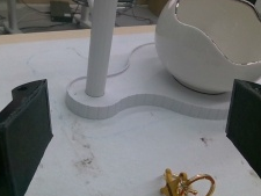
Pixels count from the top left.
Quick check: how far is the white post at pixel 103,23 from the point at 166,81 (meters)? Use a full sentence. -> The Euclidean distance from the white post at pixel 103,23 to the point at 166,81 measures 0.120 meters.
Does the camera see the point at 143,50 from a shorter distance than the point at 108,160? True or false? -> False.
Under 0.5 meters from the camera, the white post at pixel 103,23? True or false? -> True.
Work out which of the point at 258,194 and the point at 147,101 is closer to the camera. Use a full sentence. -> The nearer to the camera, of the point at 258,194 and the point at 147,101, is the point at 258,194.
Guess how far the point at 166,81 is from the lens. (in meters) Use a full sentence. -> In this image, the depth of the point at 166,81 is roughly 0.306 meters.
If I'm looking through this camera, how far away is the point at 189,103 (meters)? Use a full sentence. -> From the lens, the point at 189,103 is about 0.277 meters away.
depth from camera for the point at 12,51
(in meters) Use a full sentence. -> The point at 12,51 sits 0.323 meters from the camera.
